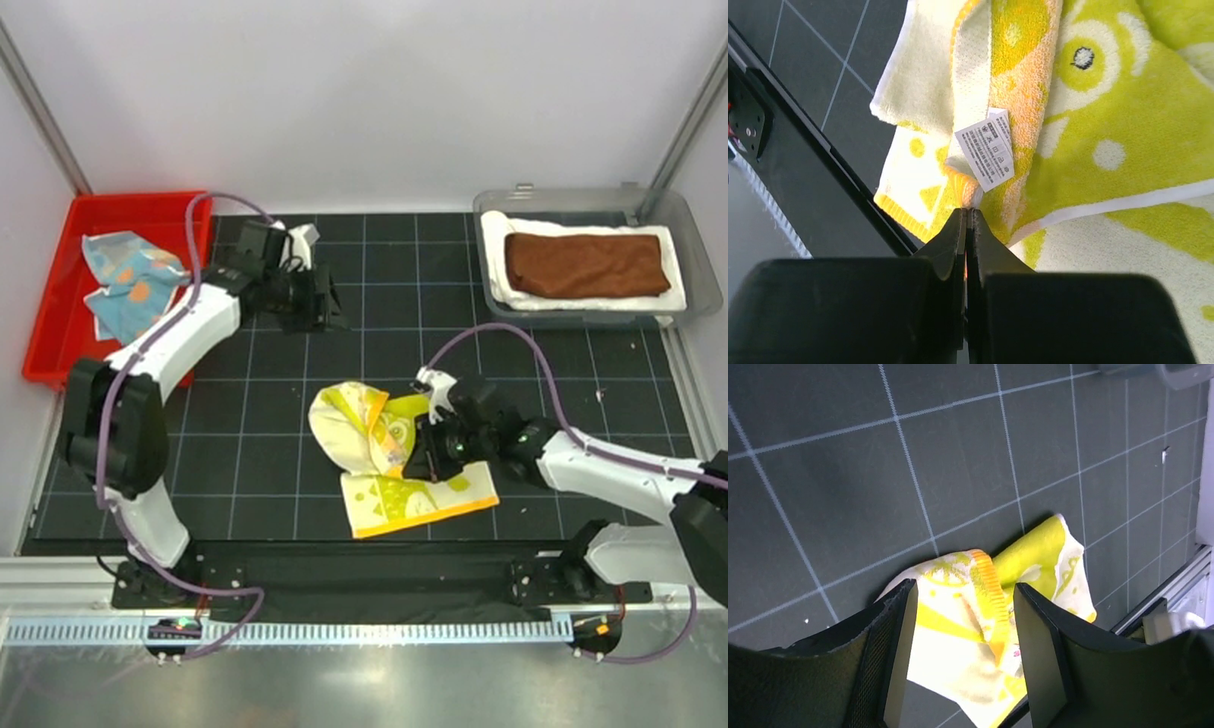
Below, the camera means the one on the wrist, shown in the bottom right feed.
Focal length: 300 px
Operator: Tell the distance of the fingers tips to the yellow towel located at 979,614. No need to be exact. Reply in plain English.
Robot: Looks like 0.15 m.
